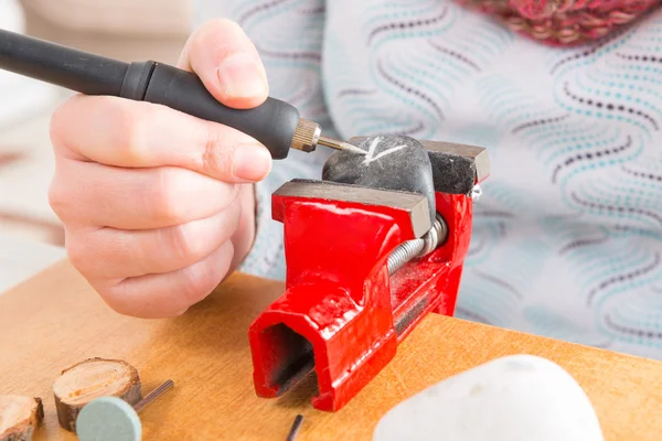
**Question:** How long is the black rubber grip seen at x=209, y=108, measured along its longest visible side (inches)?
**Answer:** 2.1 inches.

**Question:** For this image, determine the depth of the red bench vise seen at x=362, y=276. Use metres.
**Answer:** 0.375 metres.

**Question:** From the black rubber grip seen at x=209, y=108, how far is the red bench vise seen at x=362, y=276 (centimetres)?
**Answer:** 7.7 centimetres.

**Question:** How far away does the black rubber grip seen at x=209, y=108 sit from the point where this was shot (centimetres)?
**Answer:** 38.7 centimetres.

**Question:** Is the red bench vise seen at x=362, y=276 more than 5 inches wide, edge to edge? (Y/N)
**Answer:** N.

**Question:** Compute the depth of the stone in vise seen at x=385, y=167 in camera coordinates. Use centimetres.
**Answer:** 39.2 centimetres.

